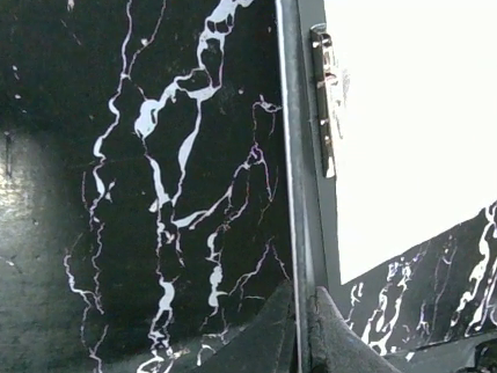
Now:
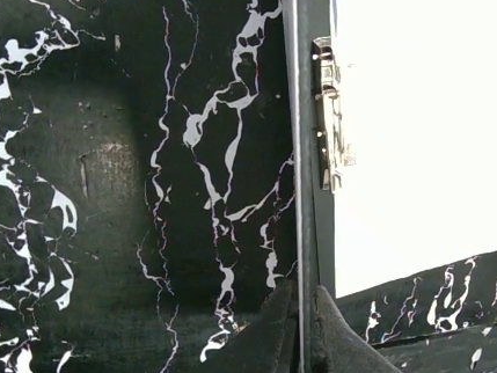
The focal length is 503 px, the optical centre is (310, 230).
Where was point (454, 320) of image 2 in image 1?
[384, 344]
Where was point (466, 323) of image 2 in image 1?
[394, 348]
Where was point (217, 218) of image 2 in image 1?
[162, 223]
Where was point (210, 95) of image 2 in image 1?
[170, 80]
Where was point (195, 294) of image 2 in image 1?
[128, 313]
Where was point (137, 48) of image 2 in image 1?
[93, 12]
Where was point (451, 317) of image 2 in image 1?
[381, 342]
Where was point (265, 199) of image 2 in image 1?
[217, 205]
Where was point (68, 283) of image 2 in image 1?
out of view
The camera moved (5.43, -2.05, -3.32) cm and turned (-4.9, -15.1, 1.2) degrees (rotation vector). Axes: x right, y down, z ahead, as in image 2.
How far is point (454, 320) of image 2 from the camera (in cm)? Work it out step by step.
Same point in image 1: (384, 344)
Lens distortion: small
Without the rotation = (384, 344) rotated by (4.9, 15.1, -1.2) degrees = (528, 303)
Parallax in x = 528 − 454 = 74 px
Pixels from centre = 528 − 310 = 218 px
Depth = (focal length × move right − pixels from centre × move ahead) ÷ parallax = (503 × 5.43 − 218 × (-3.32)) ÷ 74 = (2731.29 − (-723.76)) ÷ 74 = 3455.05 ÷ 74 = 46.7 cm
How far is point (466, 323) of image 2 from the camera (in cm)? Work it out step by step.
Same point in image 1: (394, 348)
Lens distortion: small
Without the rotation = (394, 348) rotated by (4.9, 15.1, -1.2) degrees = (540, 308)
Parallax in x = 540 − 466 = 74 px
Pixels from centre = 540 − 310 = 230 px
Depth = (focal length × move right − pixels from centre × move ahead) ÷ parallax = (503 × 5.43 − 230 × (-3.32)) ÷ 74 = (2731.29 − (-763.6)) ÷ 74 = 3494.89 ÷ 74 = 47.2 cm
